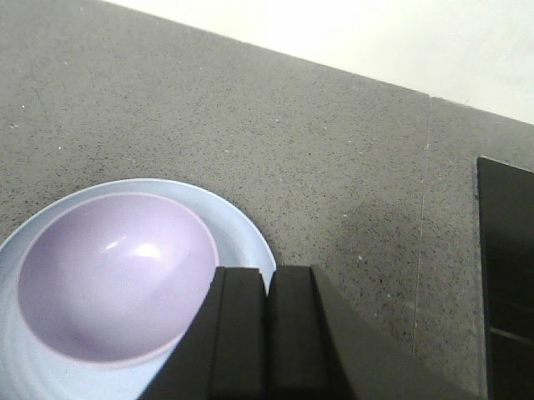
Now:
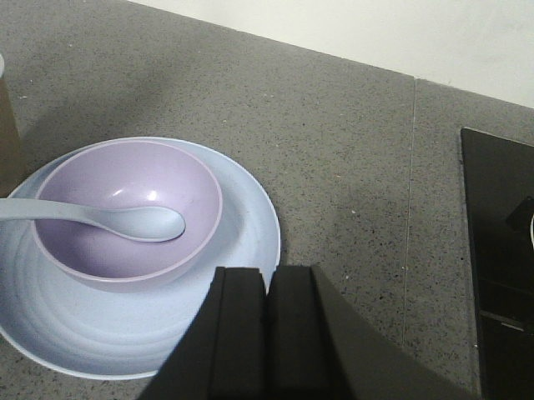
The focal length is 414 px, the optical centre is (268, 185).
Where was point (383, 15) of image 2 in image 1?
[397, 31]
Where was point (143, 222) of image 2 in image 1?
[136, 278]
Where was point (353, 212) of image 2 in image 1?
[360, 258]
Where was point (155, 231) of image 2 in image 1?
[149, 288]
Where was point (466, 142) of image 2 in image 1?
[483, 173]
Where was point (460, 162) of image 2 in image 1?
[476, 197]
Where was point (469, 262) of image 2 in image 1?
[482, 317]
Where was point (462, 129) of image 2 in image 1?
[479, 158]
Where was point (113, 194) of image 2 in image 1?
[105, 247]
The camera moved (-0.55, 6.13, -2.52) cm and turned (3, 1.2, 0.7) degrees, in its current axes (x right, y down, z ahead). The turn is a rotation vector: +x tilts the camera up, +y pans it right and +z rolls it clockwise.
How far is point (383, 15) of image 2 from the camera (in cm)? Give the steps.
Same point in image 1: (397, 31)
Lens distortion: small
With the camera's turn undone = (397, 31) rotated by (-3, -1.2, -0.7) degrees = (384, 55)
Parallax in y = 55 - 15 = 40 px
Pixels from centre = 55 - 185 = -130 px
Depth = (focal length * move down - pixels from centre * move ahead) / parallax = (414 * 6.13 - (-130) * (-2.52)) / 40 = (2537.82 - 327.6) / 40 = 2210.22 / 40 = 55.3 cm
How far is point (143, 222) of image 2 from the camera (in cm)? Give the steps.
Same point in image 1: (136, 278)
Lens distortion: small
With the camera's turn undone = (136, 278) rotated by (-3, -1.2, -0.7) degrees = (126, 304)
Parallax in y = 304 - 222 = 82 px
Pixels from centre = 304 - 185 = 119 px
Depth = (focal length * move down - pixels from centre * move ahead) / parallax = (414 * 6.13 - 119 * (-2.52)) / 82 = (2537.82 - (-299.88)) / 82 = 2837.7 / 82 = 34.6 cm
